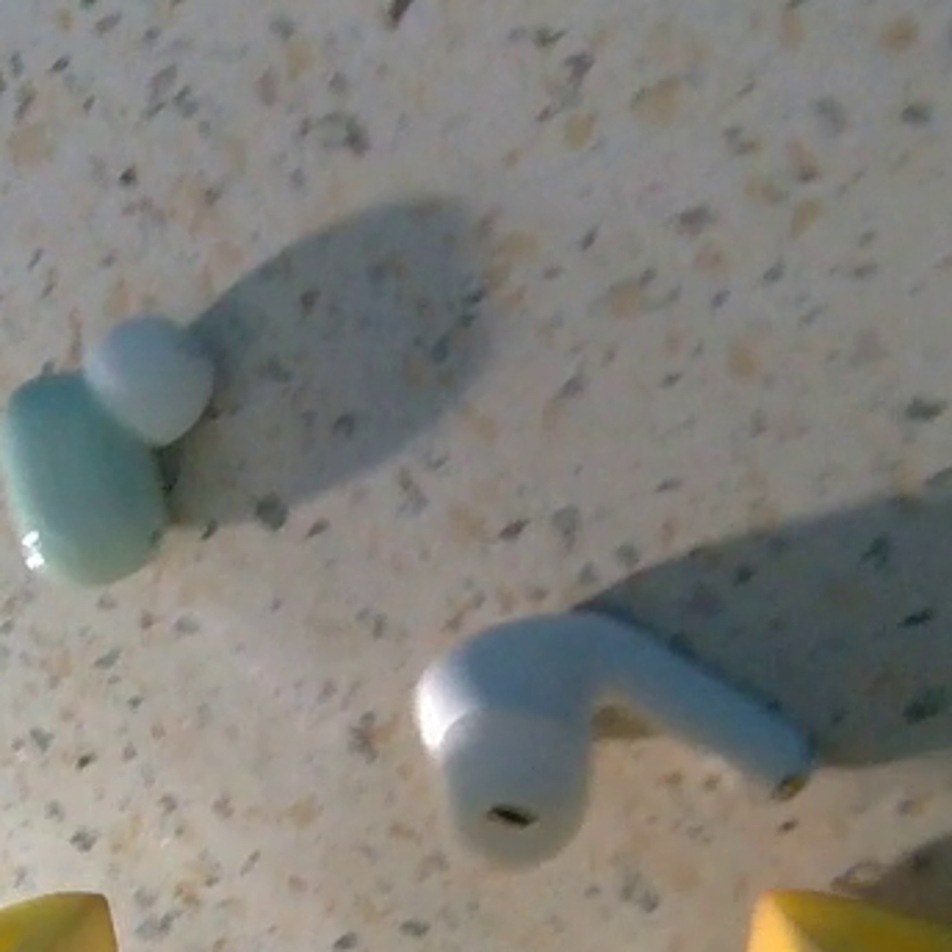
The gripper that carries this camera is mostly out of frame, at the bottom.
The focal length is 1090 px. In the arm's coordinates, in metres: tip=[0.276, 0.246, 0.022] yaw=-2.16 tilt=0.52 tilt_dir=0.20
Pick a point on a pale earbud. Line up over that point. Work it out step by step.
Pale earbud: pixel (505, 707)
Where the gripper would land: (478, 890)
Gap right in the image ≈ 0.006 m
Gap up in the image ≈ 0.021 m
Image right, in the arm's axes = (cos(yaw), sin(yaw)) = (cos(-2.16), sin(-2.16)) = (-0.556, -0.831)
Image up, in the arm's axes = (-sin(yaw), cos(yaw)) = (0.831, -0.556)
Move = gap right × image right + gap up × image up = 0.006 × (-0.556, -0.831) + 0.021 × (0.831, -0.556) = (0.014, -0.017) m
New position = tip + move = (0.276, 0.246) + (0.014, -0.017) = (0.290, 0.229) m
Distance to move = √(0.014² + (-0.017)²) = 0.022 m
Lined up to begin with (within 0.02 m)? 0.022 ≥ 0.02, so no
